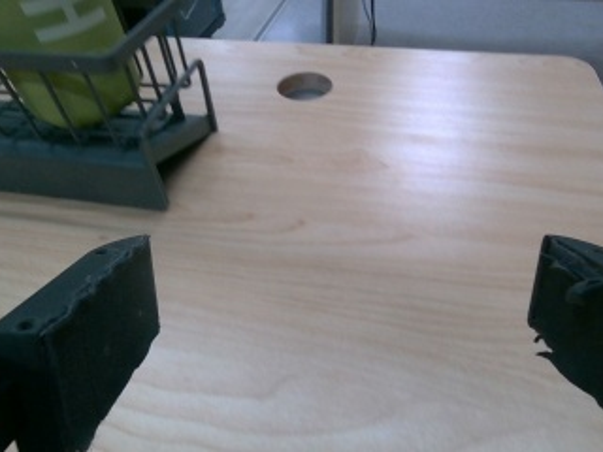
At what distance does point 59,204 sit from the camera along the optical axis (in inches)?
11.10

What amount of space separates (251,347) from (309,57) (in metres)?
0.31

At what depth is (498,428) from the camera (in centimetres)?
16.9

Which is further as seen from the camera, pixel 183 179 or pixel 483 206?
pixel 183 179

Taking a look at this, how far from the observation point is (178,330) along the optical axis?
0.21 metres

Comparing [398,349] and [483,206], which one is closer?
[398,349]

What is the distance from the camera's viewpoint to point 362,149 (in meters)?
0.30

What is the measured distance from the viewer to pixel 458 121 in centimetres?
31.7

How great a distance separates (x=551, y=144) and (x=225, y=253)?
24.3 cm

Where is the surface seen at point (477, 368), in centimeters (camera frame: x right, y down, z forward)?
(8.1, 6.5, 18.6)

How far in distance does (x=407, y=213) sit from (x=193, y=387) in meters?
0.16

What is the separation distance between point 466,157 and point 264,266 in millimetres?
164

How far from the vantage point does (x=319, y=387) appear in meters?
0.19

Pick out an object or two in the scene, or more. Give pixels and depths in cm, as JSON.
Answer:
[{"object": "basket", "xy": [31, 170], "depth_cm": 26.9}]

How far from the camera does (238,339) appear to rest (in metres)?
0.20

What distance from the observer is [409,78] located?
14.45 inches

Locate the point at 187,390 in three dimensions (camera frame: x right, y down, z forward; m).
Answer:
(-0.053, 0.076, 0.190)

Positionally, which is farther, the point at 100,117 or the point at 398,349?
the point at 100,117
